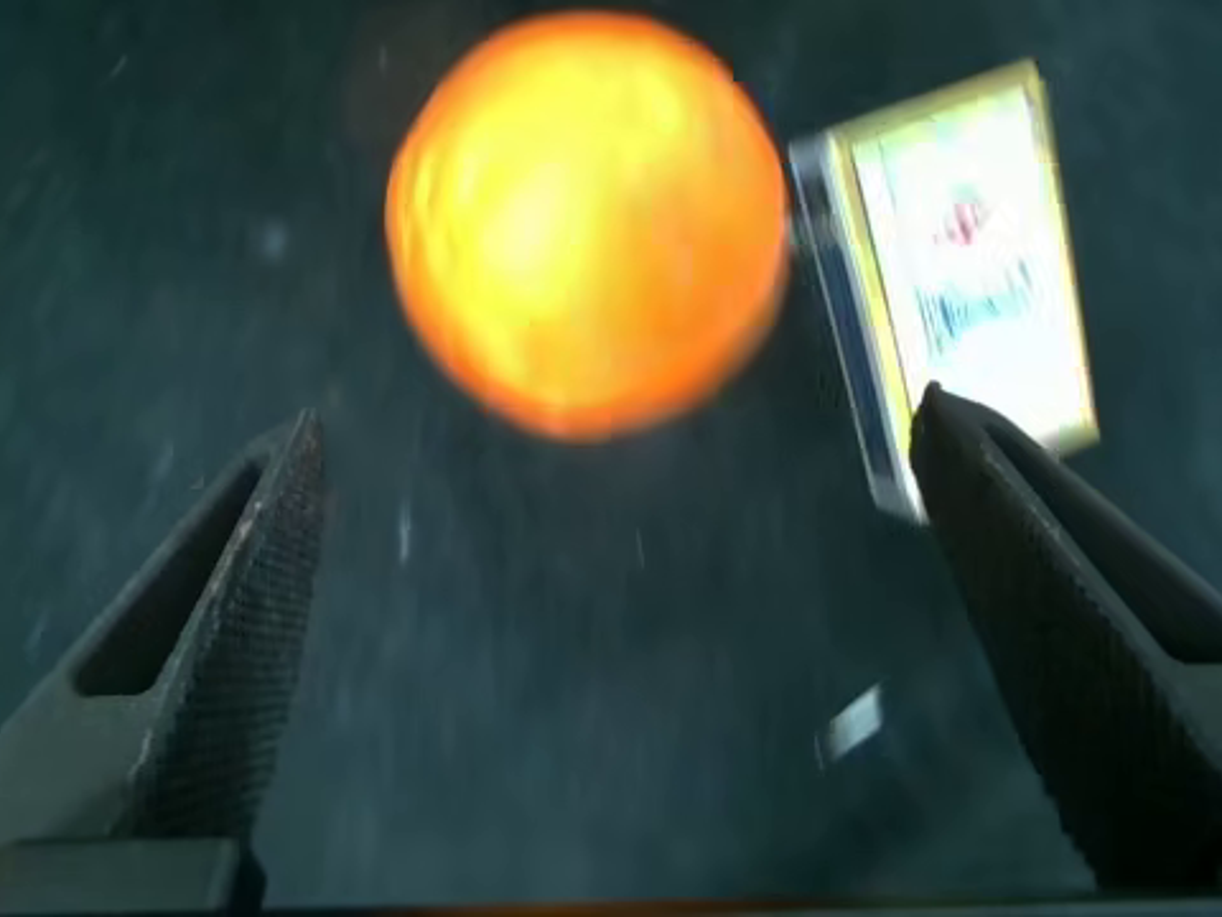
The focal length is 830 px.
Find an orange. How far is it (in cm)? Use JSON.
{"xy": [584, 212], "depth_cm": 12.7}
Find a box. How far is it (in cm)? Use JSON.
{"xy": [930, 194], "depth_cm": 20.1}
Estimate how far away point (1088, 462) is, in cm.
25.2
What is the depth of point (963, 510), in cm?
10.6
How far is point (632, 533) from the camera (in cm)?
21.4
